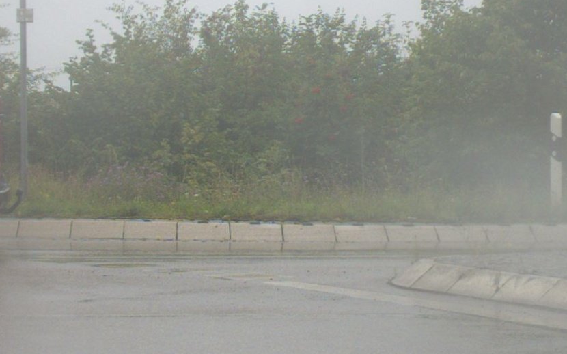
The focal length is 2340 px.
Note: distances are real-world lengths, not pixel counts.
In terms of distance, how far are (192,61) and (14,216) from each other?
455 inches

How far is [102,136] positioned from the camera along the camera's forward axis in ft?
102

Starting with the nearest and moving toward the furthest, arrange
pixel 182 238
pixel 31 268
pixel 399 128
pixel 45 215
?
pixel 31 268
pixel 45 215
pixel 182 238
pixel 399 128

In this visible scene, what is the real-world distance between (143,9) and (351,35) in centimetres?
446

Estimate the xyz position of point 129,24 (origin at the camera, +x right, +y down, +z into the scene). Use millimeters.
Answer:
(-2503, -2460, 37959)

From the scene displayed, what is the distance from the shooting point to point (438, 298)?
1591 cm

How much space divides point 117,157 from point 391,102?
6.08 m

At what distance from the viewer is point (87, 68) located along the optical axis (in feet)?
103

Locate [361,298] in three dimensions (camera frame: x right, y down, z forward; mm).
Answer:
(526, 813, 15868)

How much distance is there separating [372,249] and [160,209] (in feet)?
7.13

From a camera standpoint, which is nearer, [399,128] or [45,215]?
[45,215]

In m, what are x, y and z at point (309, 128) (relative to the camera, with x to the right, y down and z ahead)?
(0.40, -0.73, 35.07)

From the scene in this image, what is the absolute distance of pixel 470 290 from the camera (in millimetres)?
15894

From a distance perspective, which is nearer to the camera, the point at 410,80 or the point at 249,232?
the point at 249,232

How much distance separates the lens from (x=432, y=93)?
32069 mm

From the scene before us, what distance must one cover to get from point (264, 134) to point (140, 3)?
135 inches

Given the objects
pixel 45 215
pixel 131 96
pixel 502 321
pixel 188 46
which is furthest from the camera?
pixel 188 46

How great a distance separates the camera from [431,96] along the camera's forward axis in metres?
31.7

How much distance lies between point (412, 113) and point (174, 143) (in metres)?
8.40

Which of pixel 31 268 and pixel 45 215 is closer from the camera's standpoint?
pixel 31 268

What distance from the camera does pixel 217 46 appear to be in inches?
1526

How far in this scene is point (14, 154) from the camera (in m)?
20.1

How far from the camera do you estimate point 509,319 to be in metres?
15.7
